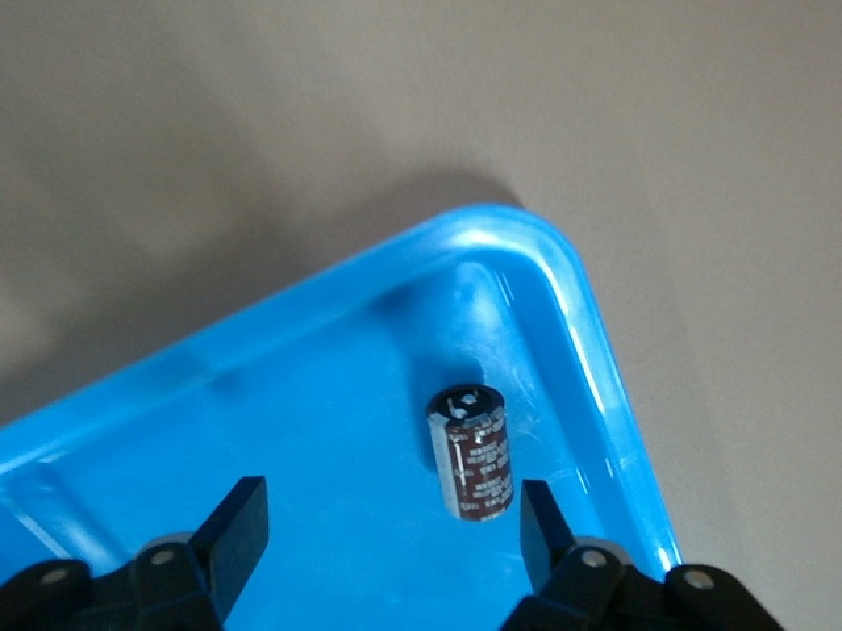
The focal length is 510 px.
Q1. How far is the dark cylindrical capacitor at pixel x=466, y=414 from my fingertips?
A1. 4.7 centimeters.

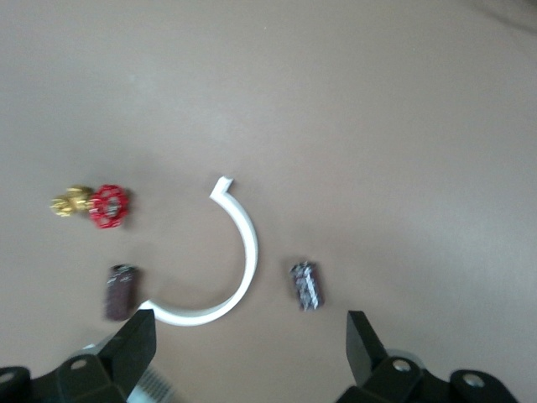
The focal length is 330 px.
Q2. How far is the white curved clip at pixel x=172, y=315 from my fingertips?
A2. 24.5 centimeters.

